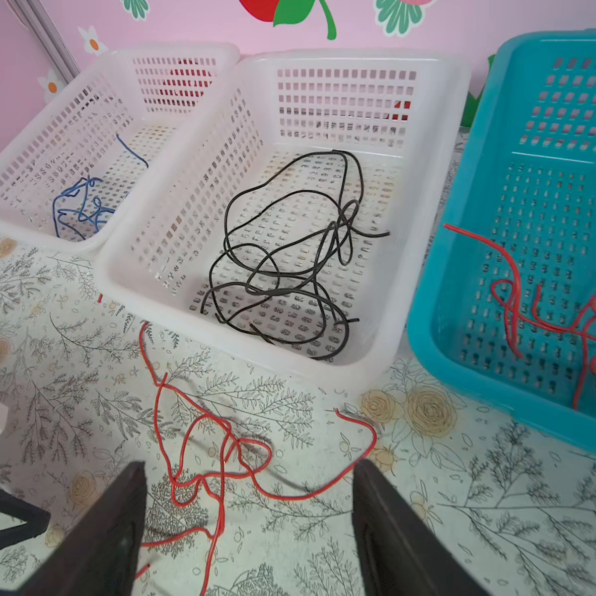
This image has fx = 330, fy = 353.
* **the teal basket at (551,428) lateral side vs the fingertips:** Right.
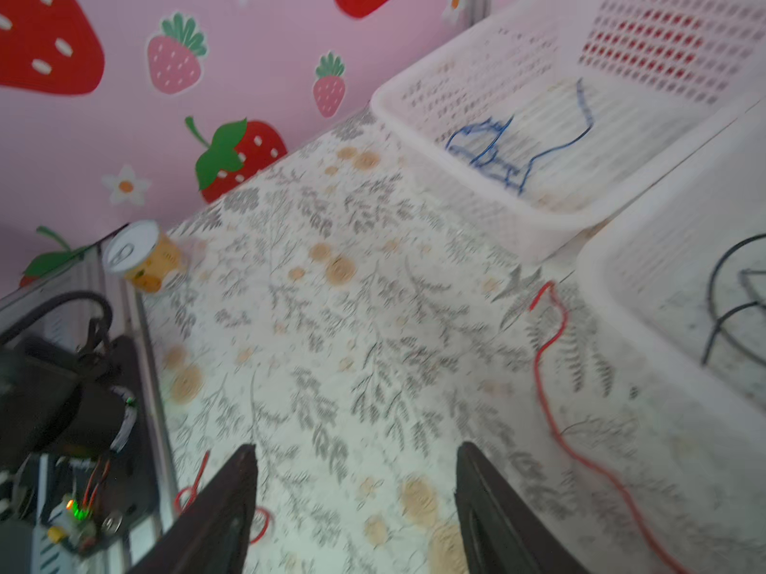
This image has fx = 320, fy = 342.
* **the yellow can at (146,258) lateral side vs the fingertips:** Left.
